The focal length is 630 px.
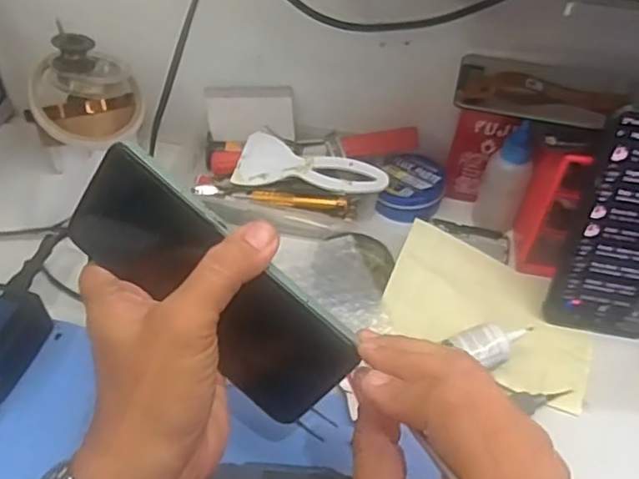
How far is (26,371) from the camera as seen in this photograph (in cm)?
40.7

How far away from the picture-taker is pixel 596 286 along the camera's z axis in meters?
0.45

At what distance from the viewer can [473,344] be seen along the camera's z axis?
41.1cm

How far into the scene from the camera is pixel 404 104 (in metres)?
0.54

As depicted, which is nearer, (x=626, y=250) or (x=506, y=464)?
(x=506, y=464)

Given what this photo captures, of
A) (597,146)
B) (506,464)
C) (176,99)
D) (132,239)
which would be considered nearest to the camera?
(506,464)

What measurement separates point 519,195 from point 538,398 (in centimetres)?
16.5

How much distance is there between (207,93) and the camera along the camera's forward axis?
1.796 feet

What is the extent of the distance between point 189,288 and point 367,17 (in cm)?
28.5

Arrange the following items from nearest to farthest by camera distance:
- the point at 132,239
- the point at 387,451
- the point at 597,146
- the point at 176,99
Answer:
the point at 387,451
the point at 132,239
the point at 597,146
the point at 176,99

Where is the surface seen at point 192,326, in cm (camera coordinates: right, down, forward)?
(-5.6, 3.8, 27.8)

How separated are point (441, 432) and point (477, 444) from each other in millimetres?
14

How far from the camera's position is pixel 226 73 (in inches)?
21.18

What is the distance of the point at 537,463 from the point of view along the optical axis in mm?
246

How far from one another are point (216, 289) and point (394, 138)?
0.29 meters

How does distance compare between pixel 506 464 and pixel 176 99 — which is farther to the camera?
pixel 176 99

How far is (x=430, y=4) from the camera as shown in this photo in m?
0.47

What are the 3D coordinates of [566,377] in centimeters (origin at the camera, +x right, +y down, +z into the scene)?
(16.9, 9.5, 43.5)

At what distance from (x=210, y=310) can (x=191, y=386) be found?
1.35 inches

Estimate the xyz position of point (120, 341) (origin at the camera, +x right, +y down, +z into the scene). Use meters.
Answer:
(-0.091, 0.047, 0.290)

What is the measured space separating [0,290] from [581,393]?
1.290ft

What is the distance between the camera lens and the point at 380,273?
490mm

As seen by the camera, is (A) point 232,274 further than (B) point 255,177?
No
